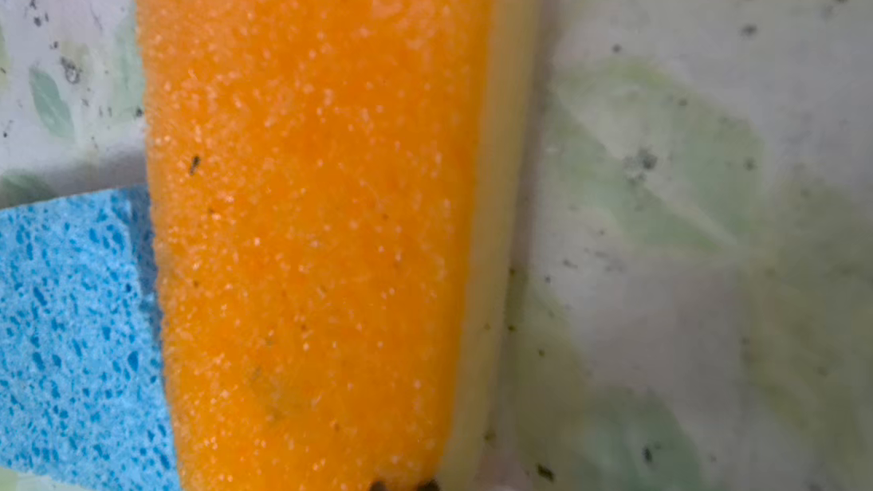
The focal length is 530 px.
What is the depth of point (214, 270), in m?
0.10
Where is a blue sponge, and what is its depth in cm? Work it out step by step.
Location: (32, 283)
Edge pixels: (19, 206), (56, 479)
Apparent span = √((56 - 19)² + (479 - 206)²) = 275 px
True span ≈ 7.7 cm
Distance = focal length · true span / apparent span = 530 · 7.7 / 275 = 14.8 cm
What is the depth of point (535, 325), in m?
0.10
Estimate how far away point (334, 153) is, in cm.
8.4
